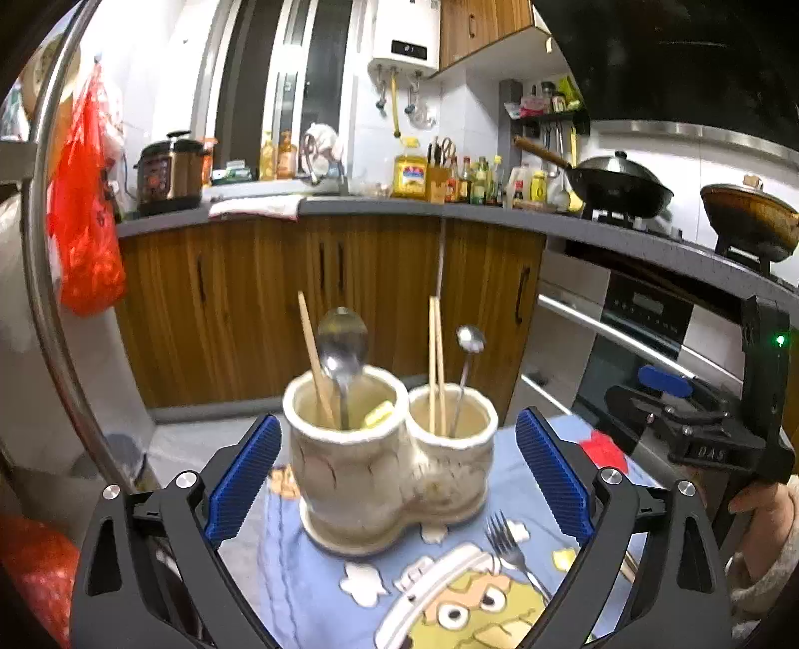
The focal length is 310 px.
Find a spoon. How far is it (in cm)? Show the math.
Location: (342, 345)
Edges: (321, 368), (362, 368)
Size in the image = 362 - 321 = 41 px
Real size ~ 3.1 cm
Distance from the camera = focal length * real size / size in the image = 310 * 3.1 / 41 = 23.4 cm
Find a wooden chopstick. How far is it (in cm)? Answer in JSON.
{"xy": [328, 418], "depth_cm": 21.9}
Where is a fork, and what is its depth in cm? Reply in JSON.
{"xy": [498, 532], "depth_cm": 24.6}
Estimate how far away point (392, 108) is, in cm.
129.4
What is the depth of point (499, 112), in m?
1.253
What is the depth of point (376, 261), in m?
1.040
